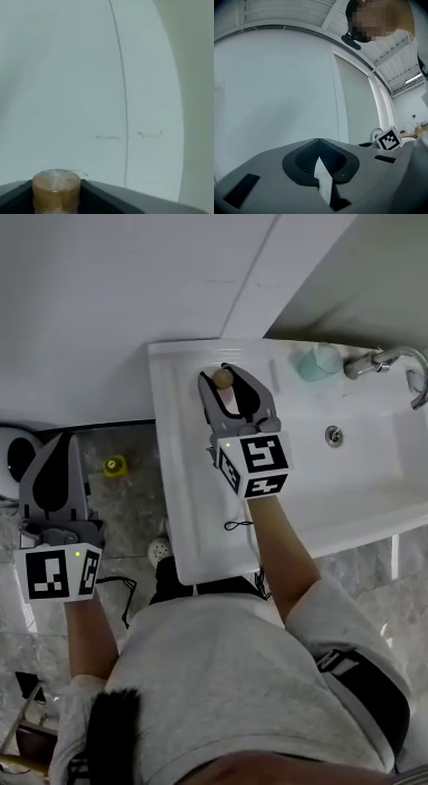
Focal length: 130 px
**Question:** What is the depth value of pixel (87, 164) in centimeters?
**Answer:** 24.0 centimeters

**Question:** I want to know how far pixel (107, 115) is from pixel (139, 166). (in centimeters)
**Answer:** 10.6 centimeters

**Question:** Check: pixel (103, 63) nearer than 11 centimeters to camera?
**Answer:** no

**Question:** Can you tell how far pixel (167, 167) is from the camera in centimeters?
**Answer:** 22.4 centimeters

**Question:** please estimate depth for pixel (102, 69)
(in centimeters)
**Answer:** 26.7 centimeters

